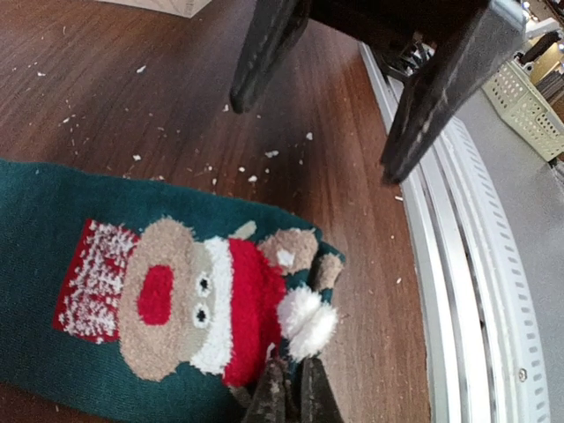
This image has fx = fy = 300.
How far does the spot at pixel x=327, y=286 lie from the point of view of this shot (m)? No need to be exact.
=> 0.10
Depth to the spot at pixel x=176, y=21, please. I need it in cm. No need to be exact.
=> 20
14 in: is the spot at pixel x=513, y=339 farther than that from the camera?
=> no
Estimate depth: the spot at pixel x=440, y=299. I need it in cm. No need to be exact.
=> 15
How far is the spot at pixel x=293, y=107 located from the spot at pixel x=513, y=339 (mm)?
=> 221
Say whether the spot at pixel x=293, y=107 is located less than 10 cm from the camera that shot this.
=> no
